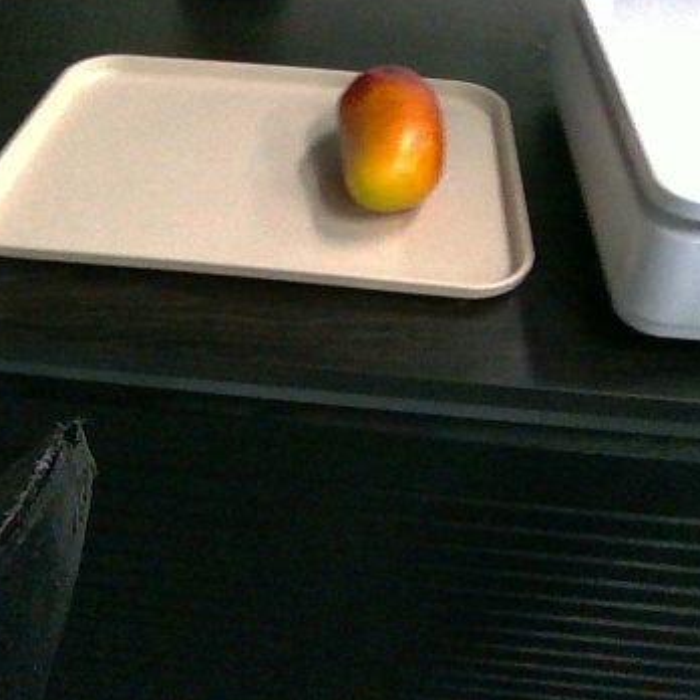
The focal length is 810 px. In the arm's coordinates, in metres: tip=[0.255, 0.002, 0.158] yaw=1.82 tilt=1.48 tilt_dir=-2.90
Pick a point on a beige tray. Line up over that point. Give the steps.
Beige tray: pixel (153, 163)
Where the gripper would land: below the picture
Offset right in the picture ≈ -0.110 m
Offset up in the picture ≈ 0.366 m
Picture right, in the arm's axes = (cos(yaw), sin(yaw)) = (cos(1.82), sin(1.82)) = (-0.247, 0.969)
Picture up, in the arm's axes = (-sin(yaw), cos(yaw)) = (-0.969, -0.247)
Move = offset right * picture right + offset up * picture up = -0.110 * (-0.247, 0.969) + 0.366 * (-0.969, -0.247) = (-0.327, -0.197) m
Target = tip + move = (0.255, 0.002) + (-0.327, -0.197) = (-0.072, -0.195) m
Distance to move = sqrt((-0.327)^2 + (-0.197)^2) = 0.382 m
Lined up already (within 0.02 m)? 0.382 >= 0.02, so no
